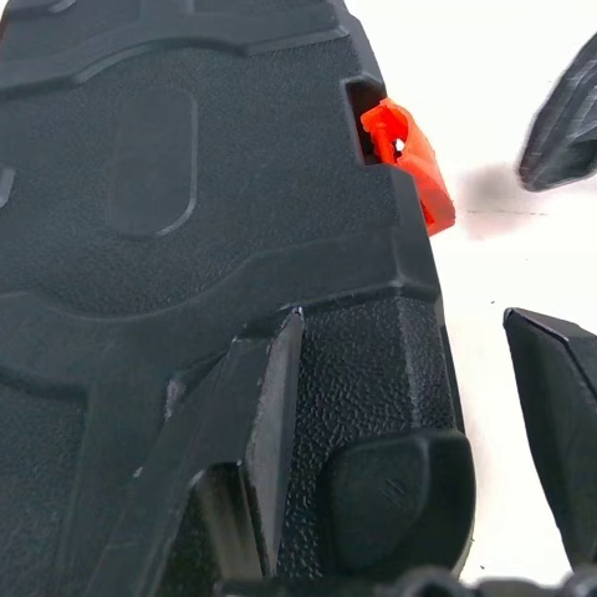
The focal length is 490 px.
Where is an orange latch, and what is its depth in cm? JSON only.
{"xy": [388, 123], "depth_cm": 13.7}
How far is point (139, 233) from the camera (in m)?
0.121
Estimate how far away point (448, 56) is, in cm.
23.1
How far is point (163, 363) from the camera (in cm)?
10.3
